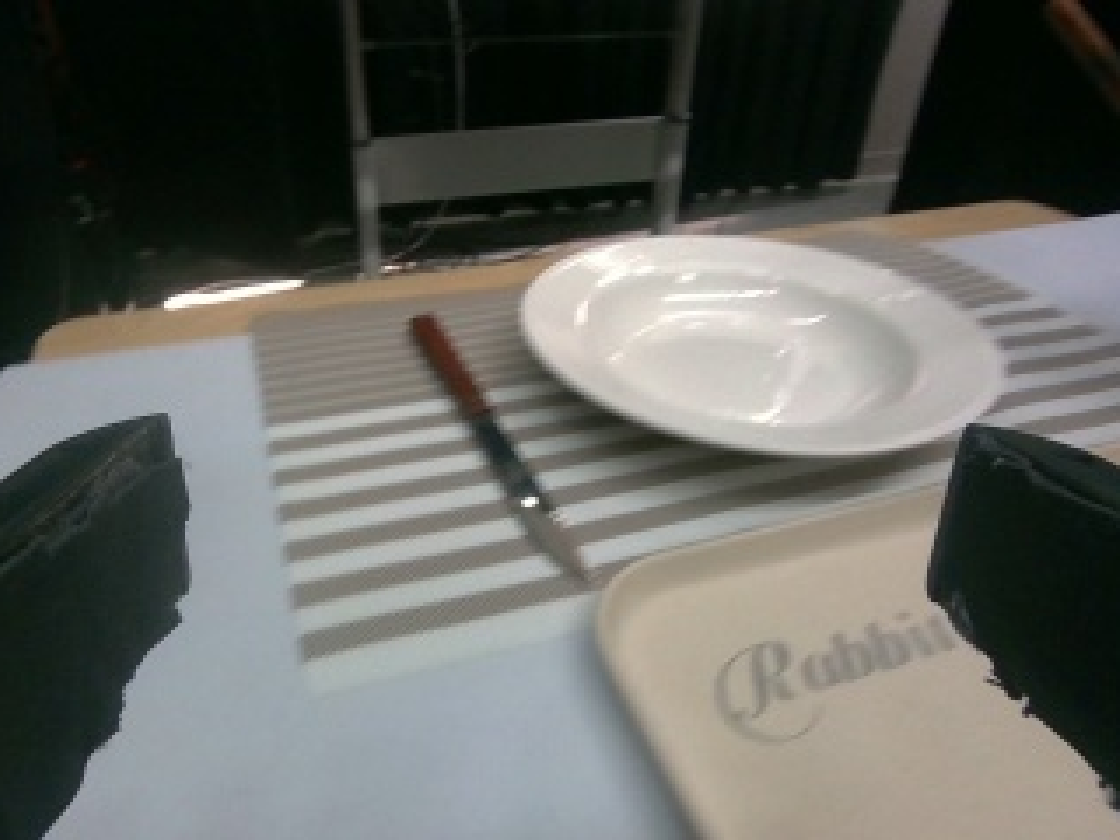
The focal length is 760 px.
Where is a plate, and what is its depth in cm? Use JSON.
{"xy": [761, 341], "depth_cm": 39.8}
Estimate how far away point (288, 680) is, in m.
0.23
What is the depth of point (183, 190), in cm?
176.3
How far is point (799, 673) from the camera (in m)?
0.23
